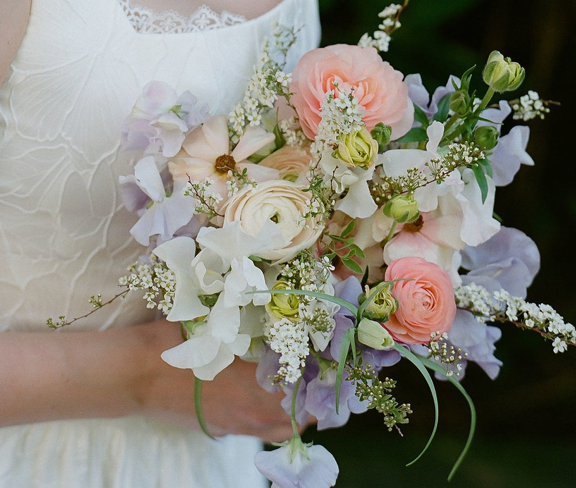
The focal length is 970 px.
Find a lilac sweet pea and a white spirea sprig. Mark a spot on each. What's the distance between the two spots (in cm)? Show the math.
Lilac sweet pea: at (161, 203), depth ≈ 55.7 cm
White spirea sprig: at (264, 82), depth ≈ 56.1 cm
Difference in the image plane ≈ 9.2 cm
Depth difference = 56.1 − 55.7 = 0.4 cm
Straight-line distance = √(difference in the image plane² + depth difference²) = √(9.2² + 0.4²) = 9.2 cm
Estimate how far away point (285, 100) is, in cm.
58.6
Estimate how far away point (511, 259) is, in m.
0.62
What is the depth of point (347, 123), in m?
0.52
